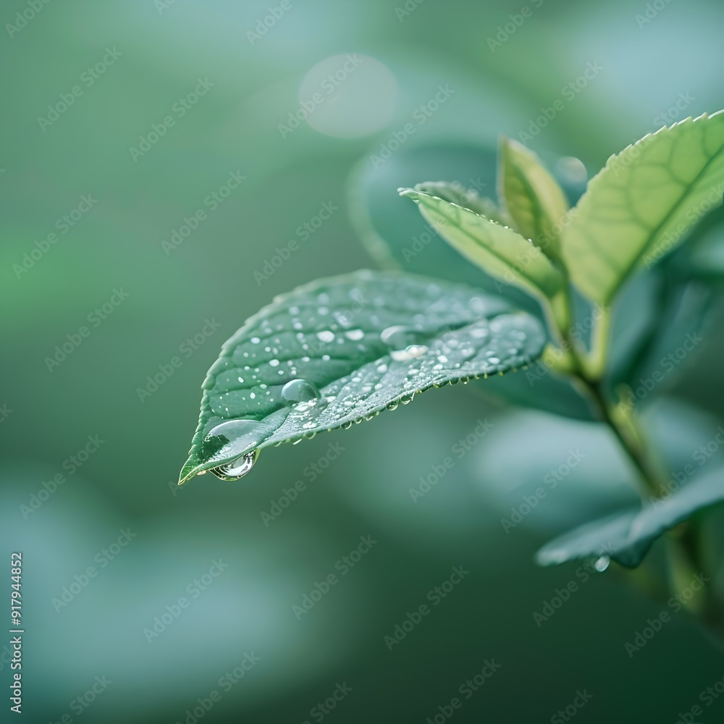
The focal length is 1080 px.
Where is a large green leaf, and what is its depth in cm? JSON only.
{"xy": [350, 358], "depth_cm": 13.2}
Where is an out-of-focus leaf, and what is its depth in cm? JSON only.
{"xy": [491, 245], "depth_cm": 13.7}
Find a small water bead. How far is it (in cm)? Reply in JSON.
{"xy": [236, 467], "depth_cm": 12.7}
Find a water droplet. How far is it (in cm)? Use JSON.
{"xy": [233, 430], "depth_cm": 11.8}
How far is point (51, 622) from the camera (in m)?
0.205
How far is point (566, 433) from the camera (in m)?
0.192
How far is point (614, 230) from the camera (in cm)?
13.9
